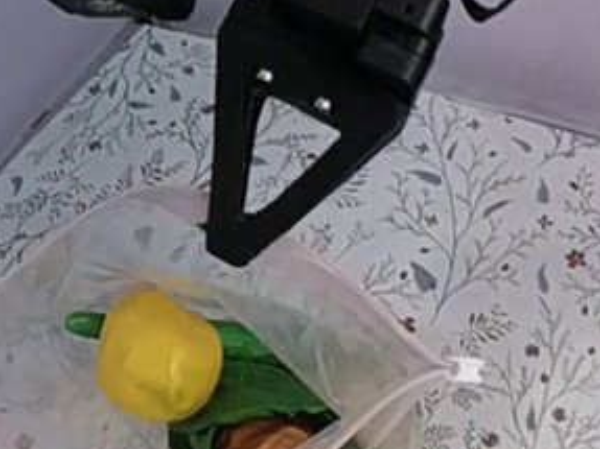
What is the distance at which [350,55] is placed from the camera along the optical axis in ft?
0.707

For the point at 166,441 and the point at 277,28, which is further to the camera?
the point at 166,441

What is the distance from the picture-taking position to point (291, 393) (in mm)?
338

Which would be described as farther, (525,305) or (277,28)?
(525,305)

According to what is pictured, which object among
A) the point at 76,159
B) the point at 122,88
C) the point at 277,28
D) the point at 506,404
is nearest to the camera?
the point at 277,28

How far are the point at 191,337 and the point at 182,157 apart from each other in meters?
0.372

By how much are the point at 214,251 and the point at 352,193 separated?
419mm

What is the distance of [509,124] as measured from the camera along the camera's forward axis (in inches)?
27.15

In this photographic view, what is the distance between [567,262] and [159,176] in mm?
388

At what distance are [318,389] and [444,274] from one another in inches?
11.26

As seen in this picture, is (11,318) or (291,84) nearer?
(291,84)

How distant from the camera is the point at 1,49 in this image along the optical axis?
68.9cm

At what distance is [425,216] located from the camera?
2.066 ft

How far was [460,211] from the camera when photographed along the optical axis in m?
0.629

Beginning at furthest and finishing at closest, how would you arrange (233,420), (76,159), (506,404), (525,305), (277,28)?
(76,159) → (525,305) → (506,404) → (233,420) → (277,28)

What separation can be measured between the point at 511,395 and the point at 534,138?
0.270m

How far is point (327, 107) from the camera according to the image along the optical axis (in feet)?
0.744

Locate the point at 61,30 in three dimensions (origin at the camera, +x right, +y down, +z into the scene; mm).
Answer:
(-273, -223, 766)

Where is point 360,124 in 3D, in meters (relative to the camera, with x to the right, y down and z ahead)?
(0.019, -0.031, 0.223)

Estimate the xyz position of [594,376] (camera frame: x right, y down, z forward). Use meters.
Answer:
(0.230, 0.121, 0.520)

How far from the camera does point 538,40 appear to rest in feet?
2.270

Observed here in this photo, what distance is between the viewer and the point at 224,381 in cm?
36.1

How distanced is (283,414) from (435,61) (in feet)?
1.746
